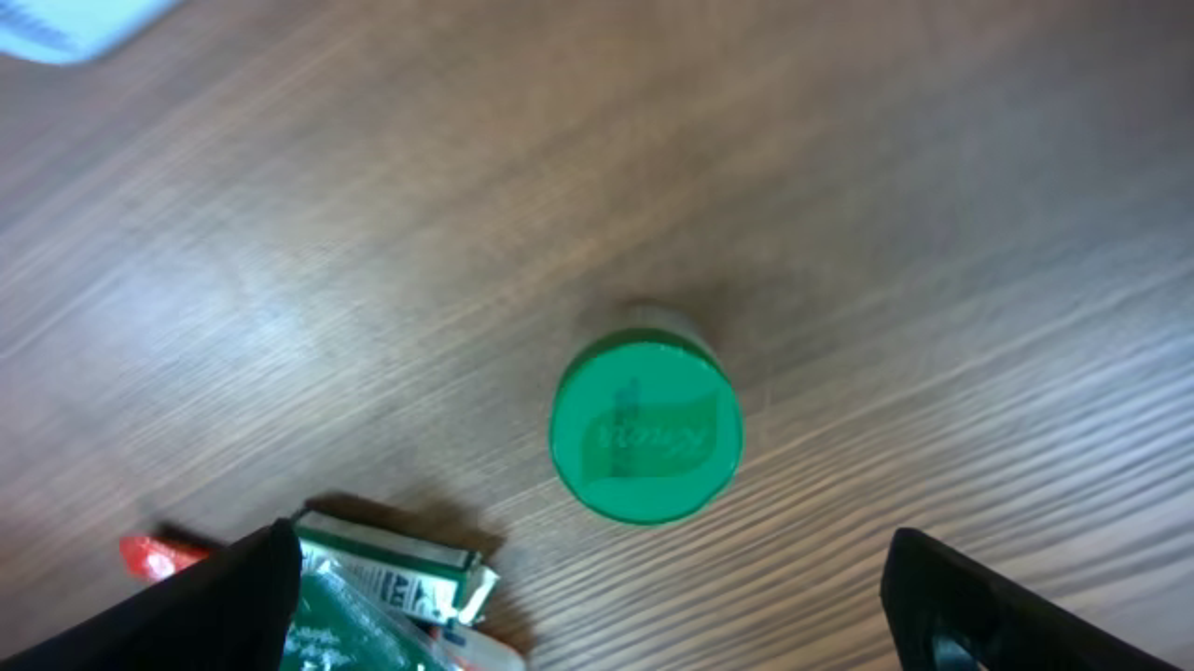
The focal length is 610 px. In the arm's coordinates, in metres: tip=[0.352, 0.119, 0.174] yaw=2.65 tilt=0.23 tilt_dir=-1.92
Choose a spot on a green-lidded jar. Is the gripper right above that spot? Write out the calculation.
Green-lidded jar: at (648, 427)
Spot straight below the gripper: (603, 377)
Offset right in the picture ≈ 0.014 m
Offset up in the picture ≈ -0.016 m
Picture right, in the arm's axes = (cos(yaw), sin(yaw)) = (cos(2.65), sin(2.65)) = (-0.882, 0.472)
Picture up, in the arm's axes = (-sin(yaw), cos(yaw)) = (-0.472, -0.882)
Move = offset right × picture right + offset up × picture up = 0.014 × (-0.882, 0.472) + (-0.016) × (-0.472, -0.882) = (-0.005, 0.021) m
Target = tip + move = (0.352, 0.119) + (-0.005, 0.021) = (0.347, 0.140) m
Distance to move = √((-0.005)² + 0.021²) = 0.022 m
Lined up (within 0.02 m)? 0.022 ≥ 0.02, so no
